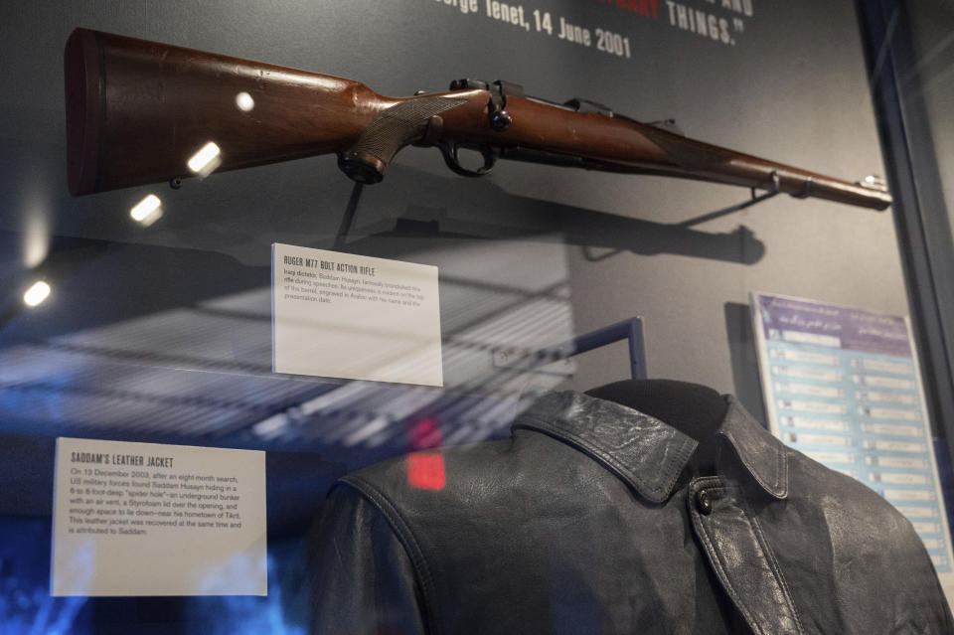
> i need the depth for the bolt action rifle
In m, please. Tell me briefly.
Close to 1.66 m.
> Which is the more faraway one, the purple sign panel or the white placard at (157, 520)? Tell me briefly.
The purple sign panel sits farther back.
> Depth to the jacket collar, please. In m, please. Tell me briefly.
Somewhere near 1.47 m.
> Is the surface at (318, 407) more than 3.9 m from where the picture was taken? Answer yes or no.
No.
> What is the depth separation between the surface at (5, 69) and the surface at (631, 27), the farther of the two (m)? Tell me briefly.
The surface at (631, 27) sits 0.54 m further back.
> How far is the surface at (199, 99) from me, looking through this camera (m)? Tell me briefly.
Looks like 1.54 m.
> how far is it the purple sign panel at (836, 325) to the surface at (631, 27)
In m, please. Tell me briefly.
About 0.50 m apart.
